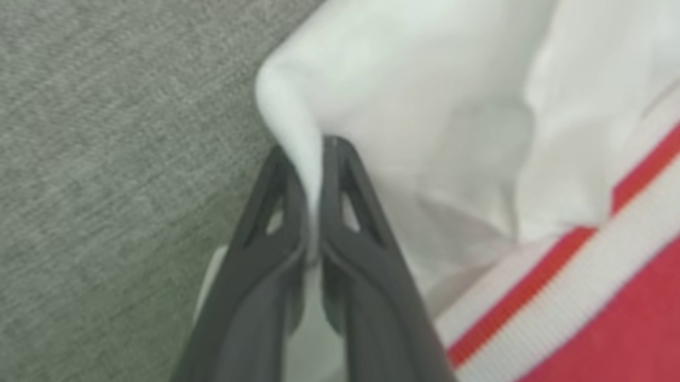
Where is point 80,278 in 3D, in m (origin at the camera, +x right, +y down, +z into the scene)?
(-0.046, 0.016, 0.104)

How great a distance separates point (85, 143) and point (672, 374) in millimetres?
106

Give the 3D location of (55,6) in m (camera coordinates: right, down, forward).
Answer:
(-0.049, -0.032, 0.095)

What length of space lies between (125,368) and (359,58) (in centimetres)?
6.9

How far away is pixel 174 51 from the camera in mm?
97

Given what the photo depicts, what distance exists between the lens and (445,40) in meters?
0.10

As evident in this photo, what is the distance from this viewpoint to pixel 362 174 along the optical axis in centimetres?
9.2

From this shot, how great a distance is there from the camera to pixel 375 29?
96 mm

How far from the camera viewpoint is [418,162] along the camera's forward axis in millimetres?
100

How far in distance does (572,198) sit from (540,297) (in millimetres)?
17

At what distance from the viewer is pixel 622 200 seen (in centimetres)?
9.9

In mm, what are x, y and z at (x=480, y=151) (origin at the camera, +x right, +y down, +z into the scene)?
(23, -7, 98)

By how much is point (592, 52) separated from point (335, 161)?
0.04 m

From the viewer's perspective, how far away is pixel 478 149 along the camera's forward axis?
9.8cm

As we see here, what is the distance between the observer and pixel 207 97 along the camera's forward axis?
9.9 centimetres

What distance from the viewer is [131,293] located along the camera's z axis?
0.10 m
